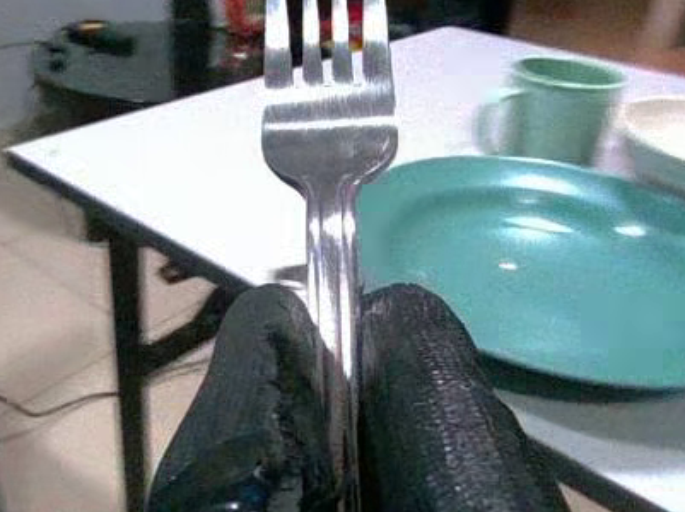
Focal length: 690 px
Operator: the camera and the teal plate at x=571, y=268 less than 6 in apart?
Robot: nope
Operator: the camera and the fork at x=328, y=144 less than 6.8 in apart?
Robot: yep
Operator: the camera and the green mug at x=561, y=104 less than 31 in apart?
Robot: yep
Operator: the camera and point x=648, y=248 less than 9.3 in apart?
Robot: nope
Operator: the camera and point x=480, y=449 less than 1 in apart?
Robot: nope
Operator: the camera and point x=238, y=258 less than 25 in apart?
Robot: yep
